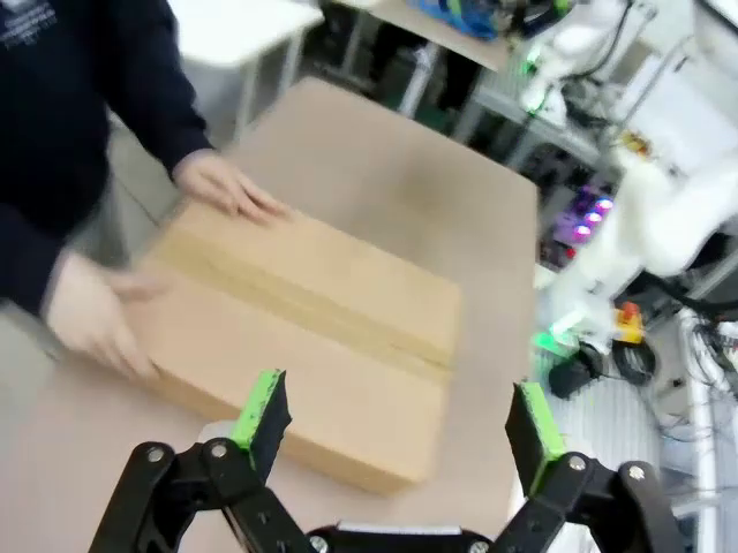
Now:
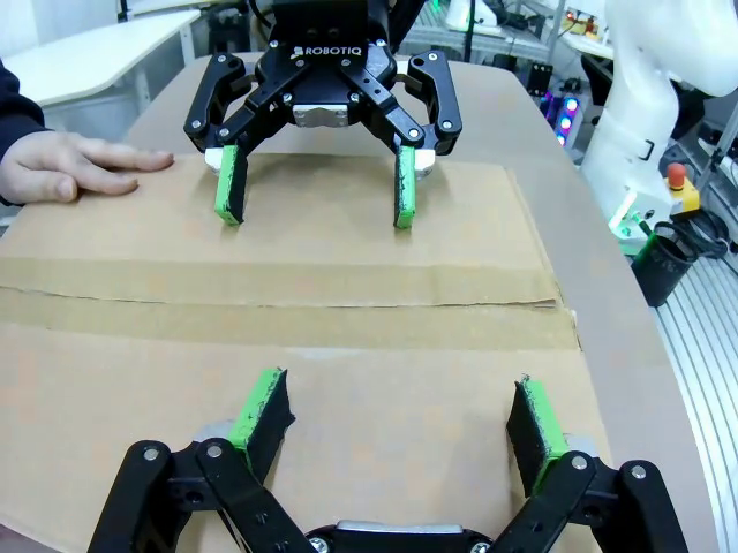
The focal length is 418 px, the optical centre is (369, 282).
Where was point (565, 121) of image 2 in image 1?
[594, 215]
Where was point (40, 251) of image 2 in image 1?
[207, 240]
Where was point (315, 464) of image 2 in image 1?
[322, 388]
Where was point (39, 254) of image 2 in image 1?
[206, 241]
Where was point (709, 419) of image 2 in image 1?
hidden
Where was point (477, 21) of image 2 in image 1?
[546, 108]
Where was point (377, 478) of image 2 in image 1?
[342, 401]
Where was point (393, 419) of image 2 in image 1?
[356, 383]
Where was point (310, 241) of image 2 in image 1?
[350, 295]
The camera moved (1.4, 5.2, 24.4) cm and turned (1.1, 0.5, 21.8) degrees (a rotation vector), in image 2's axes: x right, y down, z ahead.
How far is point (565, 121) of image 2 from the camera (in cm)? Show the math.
Same point in image 1: (594, 215)
Lens distortion: too large to triangulate
Depth ≈ 184.0 cm
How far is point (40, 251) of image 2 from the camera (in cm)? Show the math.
Same point in image 1: (207, 240)
Lens distortion: too large to triangulate
Depth ≈ 20.1 cm
